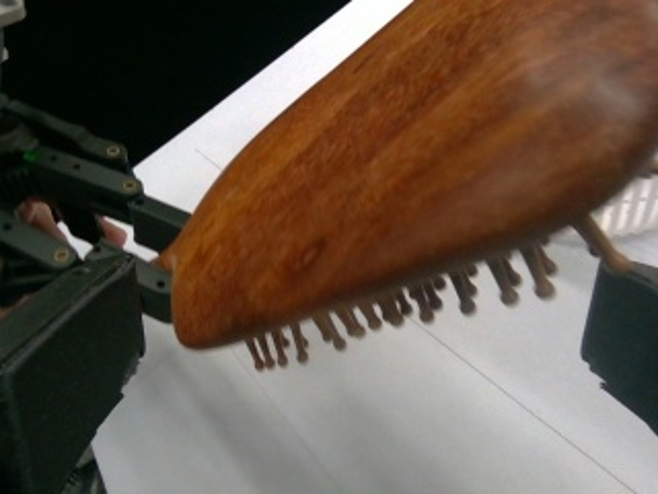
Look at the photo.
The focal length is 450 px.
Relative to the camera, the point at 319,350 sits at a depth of 27.3 centimetres.
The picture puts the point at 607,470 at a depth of 19.0 centimetres.
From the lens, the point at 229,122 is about 47.7 centimetres away.
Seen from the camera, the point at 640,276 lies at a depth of 8.0 centimetres.
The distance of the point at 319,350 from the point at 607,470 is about 15.2 centimetres.
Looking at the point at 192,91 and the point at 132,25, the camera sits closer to the point at 132,25.
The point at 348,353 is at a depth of 26.6 centimetres.
